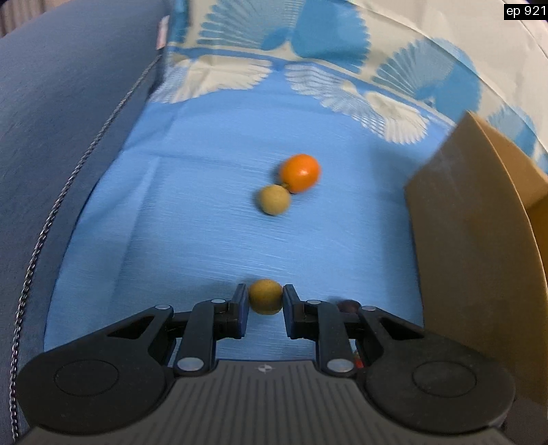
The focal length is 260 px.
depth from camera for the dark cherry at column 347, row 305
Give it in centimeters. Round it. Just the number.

19

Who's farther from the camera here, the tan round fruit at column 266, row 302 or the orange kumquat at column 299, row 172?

orange kumquat

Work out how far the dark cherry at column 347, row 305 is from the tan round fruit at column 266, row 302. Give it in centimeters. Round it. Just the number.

8

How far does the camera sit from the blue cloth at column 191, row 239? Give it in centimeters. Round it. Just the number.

21

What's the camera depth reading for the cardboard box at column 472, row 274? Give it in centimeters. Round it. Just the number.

16

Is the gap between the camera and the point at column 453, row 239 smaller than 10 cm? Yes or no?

no

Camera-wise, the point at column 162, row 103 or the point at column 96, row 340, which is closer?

point at column 96, row 340

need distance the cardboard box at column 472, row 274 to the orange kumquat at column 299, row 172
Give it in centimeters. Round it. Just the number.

18

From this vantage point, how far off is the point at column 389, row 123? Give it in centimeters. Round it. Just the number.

34

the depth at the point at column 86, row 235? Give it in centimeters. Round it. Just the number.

19

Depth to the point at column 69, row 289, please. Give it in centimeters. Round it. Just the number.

16

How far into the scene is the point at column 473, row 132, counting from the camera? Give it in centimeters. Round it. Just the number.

17

